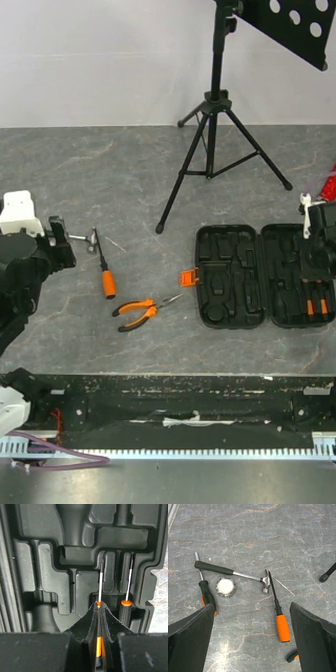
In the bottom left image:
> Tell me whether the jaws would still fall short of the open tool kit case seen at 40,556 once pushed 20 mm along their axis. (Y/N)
Y
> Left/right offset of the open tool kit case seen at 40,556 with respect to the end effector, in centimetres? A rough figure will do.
left by 6 cm
